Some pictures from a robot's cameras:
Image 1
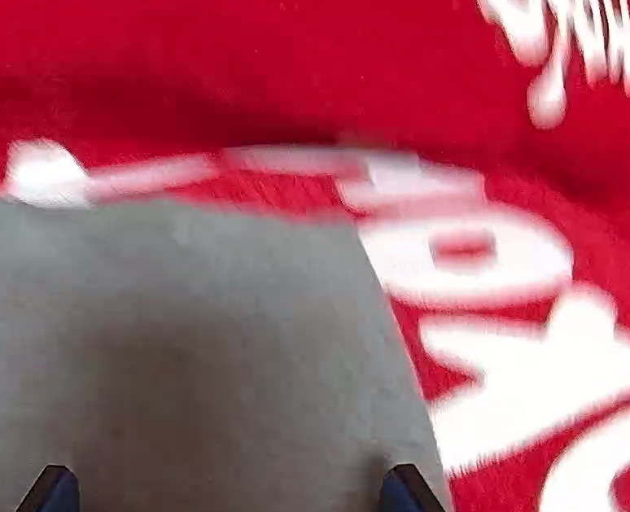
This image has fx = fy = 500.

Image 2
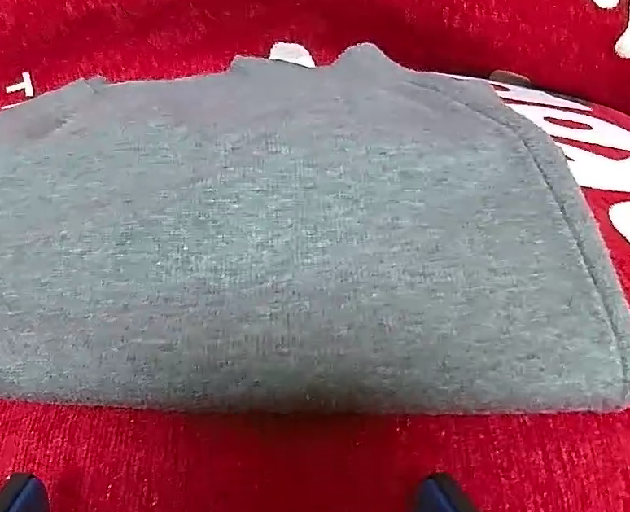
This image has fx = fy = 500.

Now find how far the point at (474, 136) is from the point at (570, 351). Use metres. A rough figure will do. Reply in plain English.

The point at (474, 136) lies at a distance from the point at (570, 351) of about 0.10 m.

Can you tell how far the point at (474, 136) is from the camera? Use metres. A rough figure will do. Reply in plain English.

In camera coordinates, the point at (474, 136) has a depth of 0.20 m.

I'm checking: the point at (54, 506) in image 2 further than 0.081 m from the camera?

Yes

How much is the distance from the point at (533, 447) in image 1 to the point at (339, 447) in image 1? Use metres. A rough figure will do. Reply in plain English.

Between the point at (533, 447) in image 1 and the point at (339, 447) in image 1, the distance is 0.08 m.

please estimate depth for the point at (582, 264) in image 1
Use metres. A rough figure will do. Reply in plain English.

From the lens, the point at (582, 264) in image 1 is about 0.27 m away.

